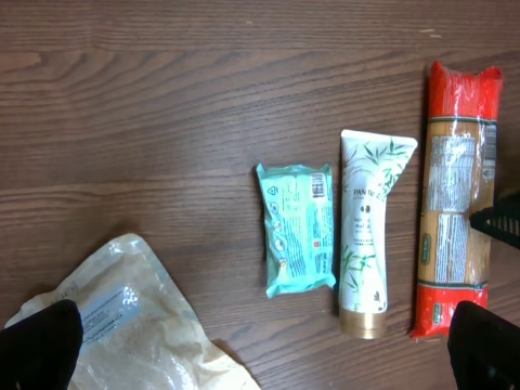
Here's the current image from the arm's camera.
What's the sideways correction so the jaws line up with the green packet at 295,184 (mm)? Reply in plain English.
Answer: Looks like 35 millimeters to the right.
Euclidean distance, fingertips → the tube at 377,153 (mm)? Reply in plain English.
Answer: 300 millimeters from the fingertips.
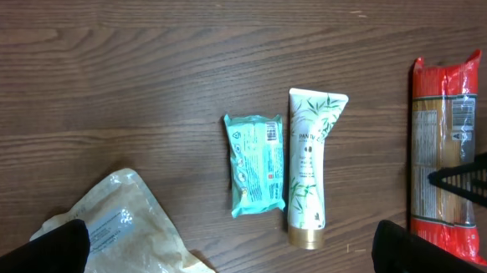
What's the sideways correction so the jaws line up with the green packet at 253,130 (mm)? Reply in plain English.
Answer: Looks like 35 millimeters to the right.
Euclidean distance, fingertips → the tube at 317,106 (mm)? Reply in plain English.
Answer: 301 millimeters from the fingertips.
